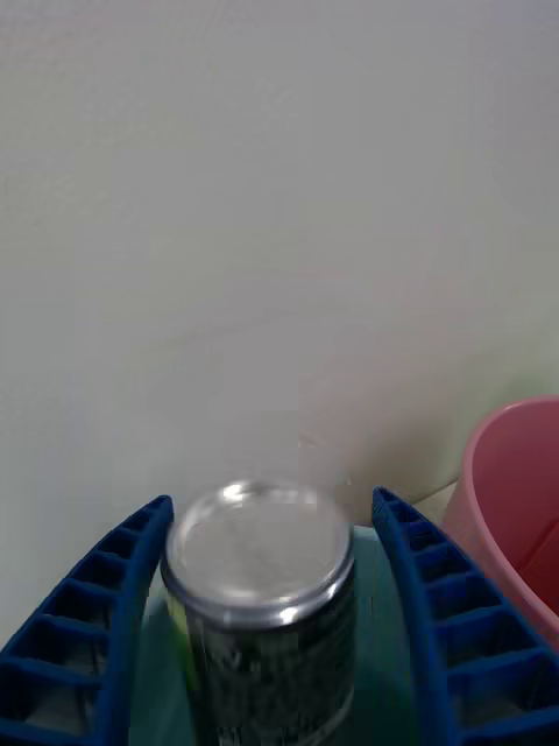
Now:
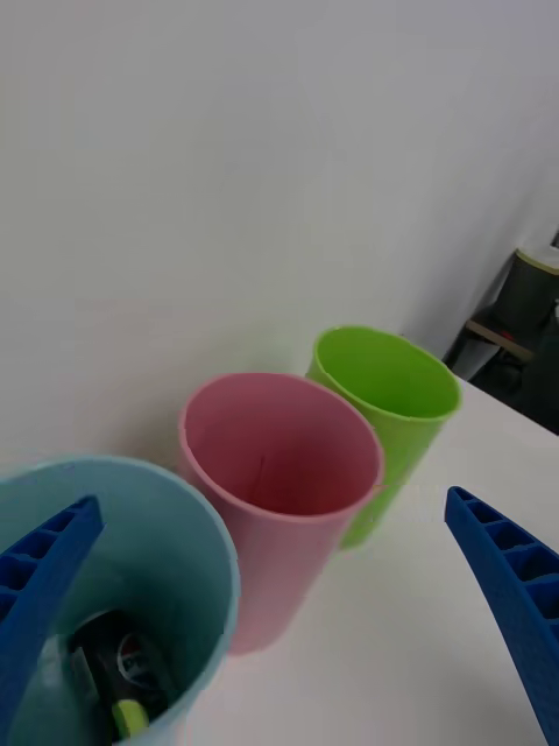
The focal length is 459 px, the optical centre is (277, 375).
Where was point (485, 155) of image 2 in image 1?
out of view
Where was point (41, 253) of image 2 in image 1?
[283, 233]
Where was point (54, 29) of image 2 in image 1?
out of view
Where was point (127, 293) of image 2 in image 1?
[380, 286]
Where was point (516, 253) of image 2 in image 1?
out of view
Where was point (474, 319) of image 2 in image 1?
out of view
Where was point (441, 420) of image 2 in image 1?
out of view
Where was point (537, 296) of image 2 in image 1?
out of view
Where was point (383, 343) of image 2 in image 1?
out of view
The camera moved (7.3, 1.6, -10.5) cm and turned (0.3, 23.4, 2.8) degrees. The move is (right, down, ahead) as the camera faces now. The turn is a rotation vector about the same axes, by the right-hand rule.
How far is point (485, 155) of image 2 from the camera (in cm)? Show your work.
Same point in image 1: out of view, so can't triangulate
Depth by eye ≈ 82.7 cm
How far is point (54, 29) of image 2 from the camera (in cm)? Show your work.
Same point in image 1: out of view, so can't triangulate
Depth by eye ≈ 26.7 cm
